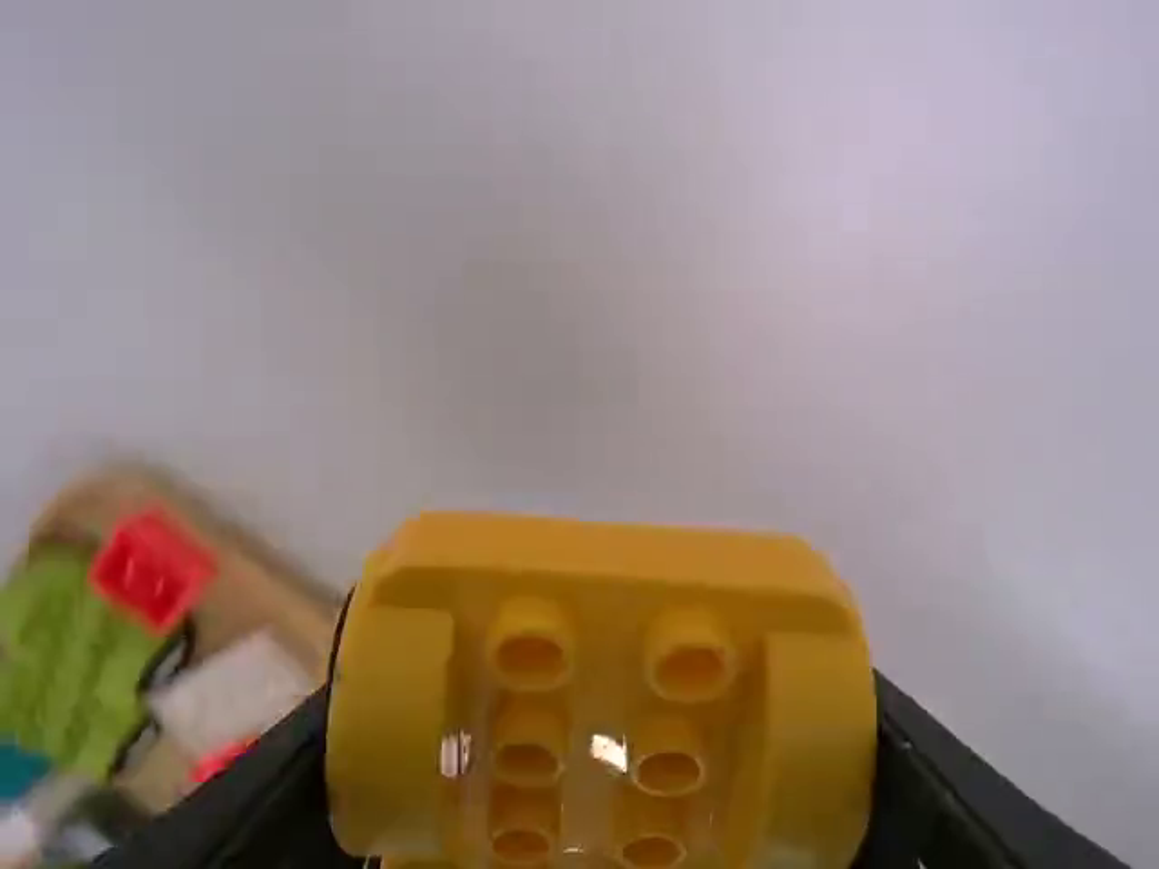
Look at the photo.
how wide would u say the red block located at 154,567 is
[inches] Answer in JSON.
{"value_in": 1.4}
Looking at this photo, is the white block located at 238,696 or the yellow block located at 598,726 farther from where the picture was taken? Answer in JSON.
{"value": "white block"}
